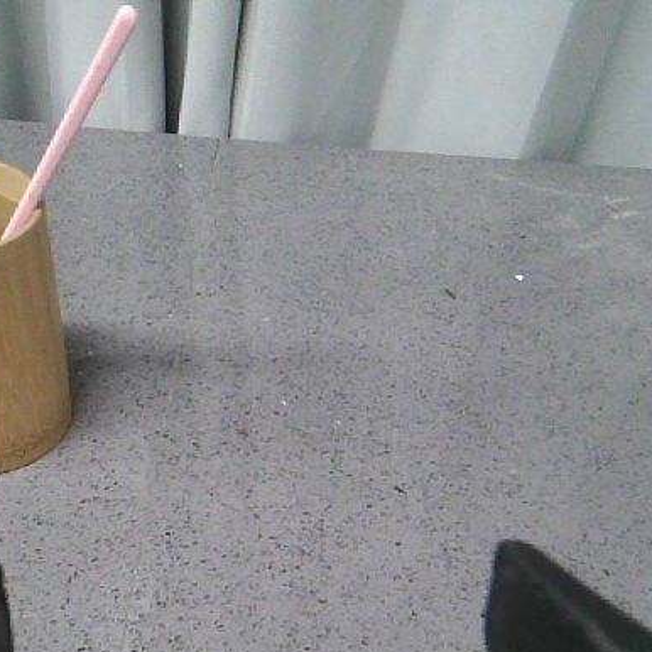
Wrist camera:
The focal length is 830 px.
- Is the pale pink chopstick located at (92,75) within 5 centimeters of the gripper's line of approach?
= Nope.
- What is the depth gap between the gripper fingertips and the pale pink chopstick located at (92,75), along the approach direction only? Answer in centimeters. Leave out the unit.
= 22.6
